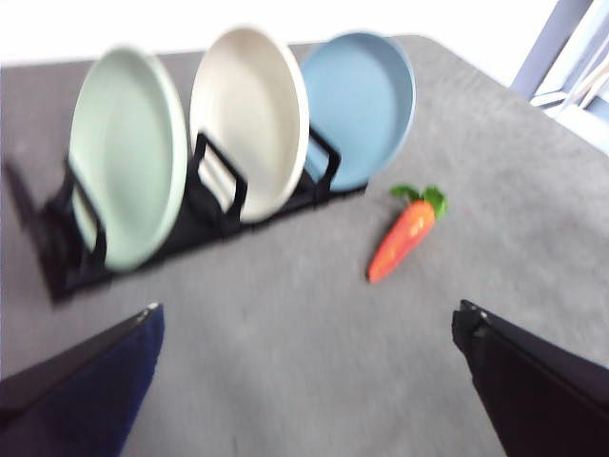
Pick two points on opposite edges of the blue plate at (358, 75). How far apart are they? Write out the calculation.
Physical size: about 18.6 cm
Opposite edges: (351, 33), (374, 172)
Size in the image = sqrt((374 - 351)^2 + (172 - 33)^2) = 141 px
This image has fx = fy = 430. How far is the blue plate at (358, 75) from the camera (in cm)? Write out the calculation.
Depth = focal length * physical size / size in the image = 430 * 18.6 / 141 = 56.7 cm
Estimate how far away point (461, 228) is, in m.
0.611
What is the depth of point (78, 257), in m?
0.417
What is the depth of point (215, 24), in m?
0.793
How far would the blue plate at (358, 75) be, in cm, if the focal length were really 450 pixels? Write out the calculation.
Depth = focal length * physical size / size in the image = 450 * 18.6 / 141 = 59.4 cm
